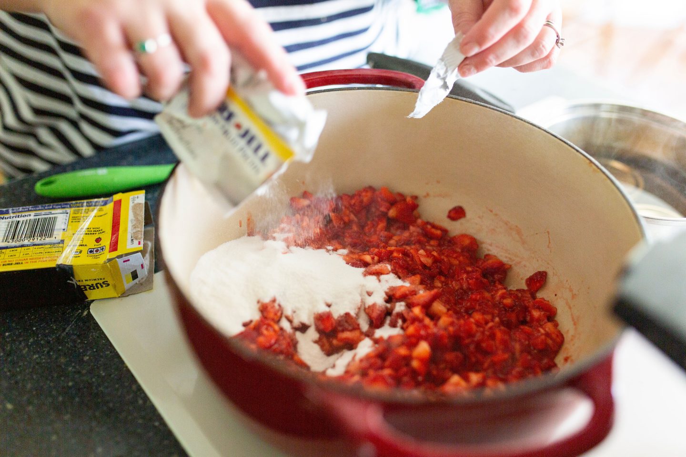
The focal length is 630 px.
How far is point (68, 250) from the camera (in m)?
0.442
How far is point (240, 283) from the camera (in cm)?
44.2
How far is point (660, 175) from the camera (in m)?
0.610
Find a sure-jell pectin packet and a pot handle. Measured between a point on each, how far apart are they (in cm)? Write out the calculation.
Sure-jell pectin packet: at (243, 134), depth ≈ 34.2 cm
Pot handle: at (362, 78), depth ≈ 50.9 cm
Offset in the image plane ≈ 9.9 cm
Depth offset = 50.9 - 34.2 = 16.7 cm
Total distance = √(offset in the image plane² + depth offset²) = √(9.9² + 16.7²) = 19.4 cm
